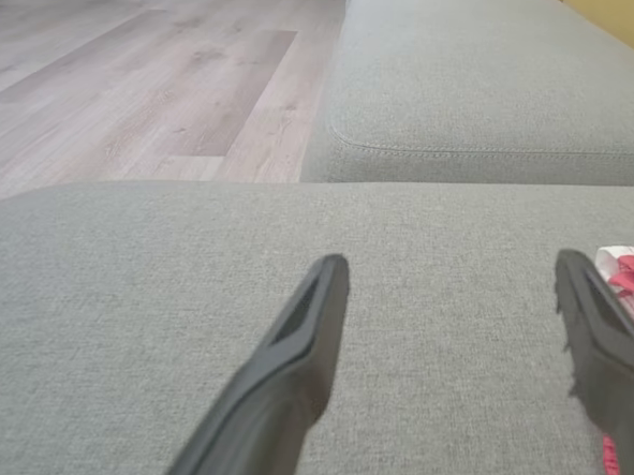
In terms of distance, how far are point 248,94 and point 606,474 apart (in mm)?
1584

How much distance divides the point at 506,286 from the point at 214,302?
158 millimetres

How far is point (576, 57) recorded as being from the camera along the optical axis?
2.314ft

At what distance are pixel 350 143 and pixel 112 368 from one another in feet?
1.223

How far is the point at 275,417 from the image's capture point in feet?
0.245

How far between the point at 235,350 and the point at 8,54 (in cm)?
215.2

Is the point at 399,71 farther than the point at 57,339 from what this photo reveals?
Yes

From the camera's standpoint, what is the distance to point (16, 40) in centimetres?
218.6

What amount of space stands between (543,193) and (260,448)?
1.220 feet

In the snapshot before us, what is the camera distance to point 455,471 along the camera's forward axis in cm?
19.8

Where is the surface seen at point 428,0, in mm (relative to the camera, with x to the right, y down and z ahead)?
(226, -495, 1054)

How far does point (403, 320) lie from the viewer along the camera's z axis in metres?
0.268

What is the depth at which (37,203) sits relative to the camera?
17.00 inches

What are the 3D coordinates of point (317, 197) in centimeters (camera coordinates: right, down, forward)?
(0.1, -3.0, 40.4)

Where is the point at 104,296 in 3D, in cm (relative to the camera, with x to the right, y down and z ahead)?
(-11.0, 3.1, 31.4)

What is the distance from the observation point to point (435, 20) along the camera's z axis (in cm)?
89.3

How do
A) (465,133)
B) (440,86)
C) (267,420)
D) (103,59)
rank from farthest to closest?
(103,59) → (440,86) → (465,133) → (267,420)

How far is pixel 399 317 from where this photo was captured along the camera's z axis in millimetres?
270

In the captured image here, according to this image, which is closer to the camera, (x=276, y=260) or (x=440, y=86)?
(x=276, y=260)

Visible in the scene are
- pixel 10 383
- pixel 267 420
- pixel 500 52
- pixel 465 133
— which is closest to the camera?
pixel 267 420

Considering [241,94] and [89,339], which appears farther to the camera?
[241,94]

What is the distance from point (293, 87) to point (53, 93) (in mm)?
672

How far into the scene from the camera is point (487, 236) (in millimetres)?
330
